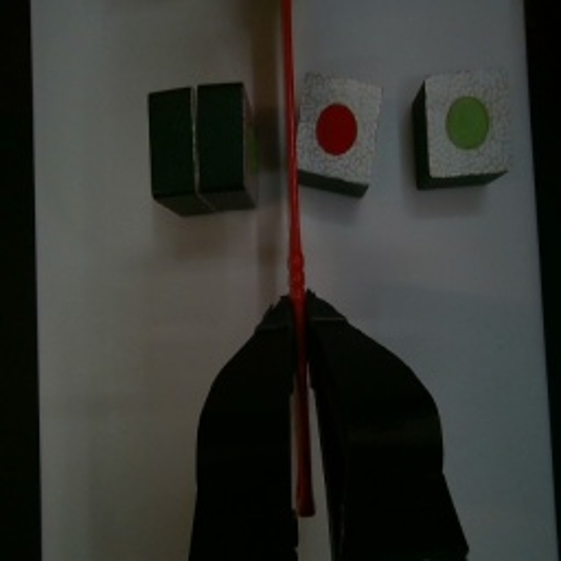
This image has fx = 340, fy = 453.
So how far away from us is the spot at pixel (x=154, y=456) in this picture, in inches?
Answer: about 6.9 inches
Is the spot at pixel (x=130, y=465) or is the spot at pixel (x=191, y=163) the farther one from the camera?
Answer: the spot at pixel (x=130, y=465)
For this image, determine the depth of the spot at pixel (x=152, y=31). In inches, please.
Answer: about 6.9 inches
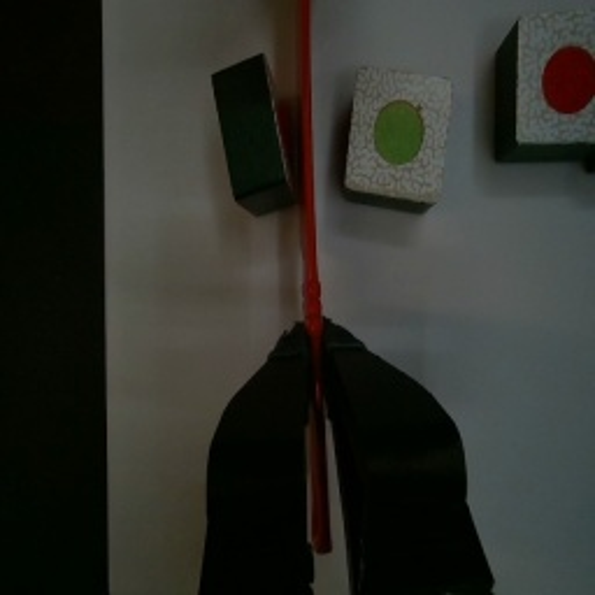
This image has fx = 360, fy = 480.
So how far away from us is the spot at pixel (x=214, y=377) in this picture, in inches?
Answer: about 6.5 inches
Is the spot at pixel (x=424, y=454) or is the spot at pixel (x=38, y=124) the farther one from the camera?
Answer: the spot at pixel (x=38, y=124)
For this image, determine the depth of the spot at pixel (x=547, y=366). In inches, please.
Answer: about 6.0 inches
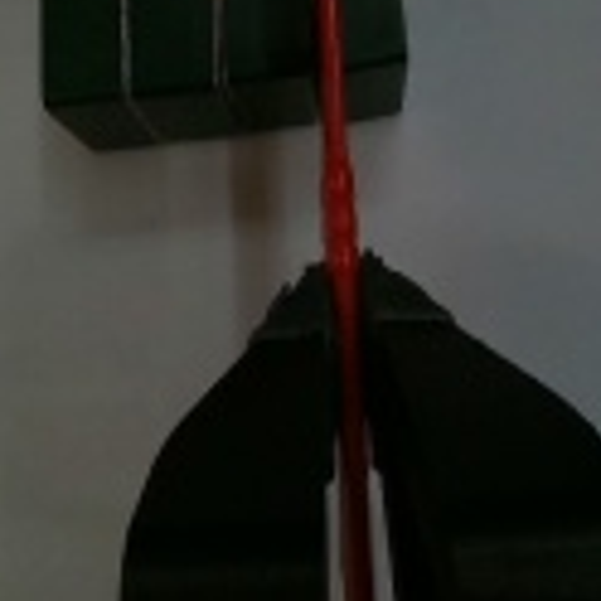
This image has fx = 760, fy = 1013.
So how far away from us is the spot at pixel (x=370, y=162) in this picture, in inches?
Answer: about 8.1 inches
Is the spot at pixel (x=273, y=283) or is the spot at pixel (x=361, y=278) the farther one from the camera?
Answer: the spot at pixel (x=273, y=283)
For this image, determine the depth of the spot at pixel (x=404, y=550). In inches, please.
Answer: about 4.5 inches
